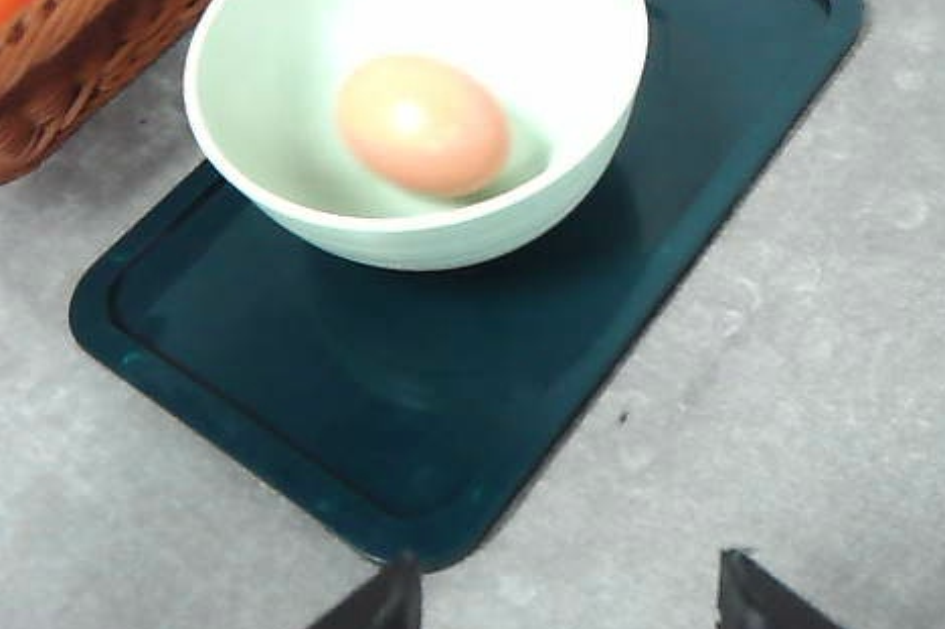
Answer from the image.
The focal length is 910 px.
- the tan egg at 419,122_width: 5.3 cm.
- distance from camera to the tray at 397,401: 27.6 cm.
